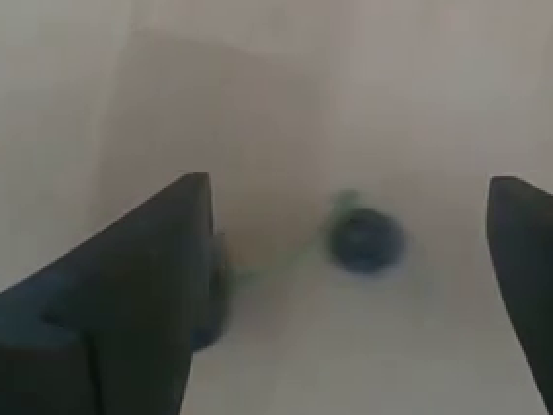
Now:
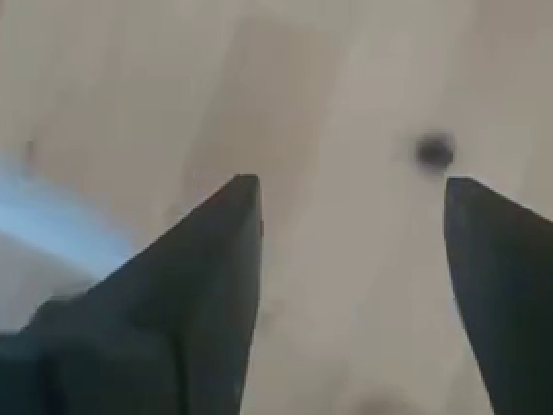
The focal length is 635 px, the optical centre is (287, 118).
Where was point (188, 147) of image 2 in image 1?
hidden
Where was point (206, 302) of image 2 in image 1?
on the gripper
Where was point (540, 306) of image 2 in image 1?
on the gripper
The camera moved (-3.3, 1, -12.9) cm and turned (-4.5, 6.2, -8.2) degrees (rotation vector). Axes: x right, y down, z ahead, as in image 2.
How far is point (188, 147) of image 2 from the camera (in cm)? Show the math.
Match in image 1: hidden, so can't triangulate
Depth ≈ 26.4 cm
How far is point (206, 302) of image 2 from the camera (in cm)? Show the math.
Match in image 1: it moves with the camera, so can't triangulate
Depth ≈ 7.1 cm
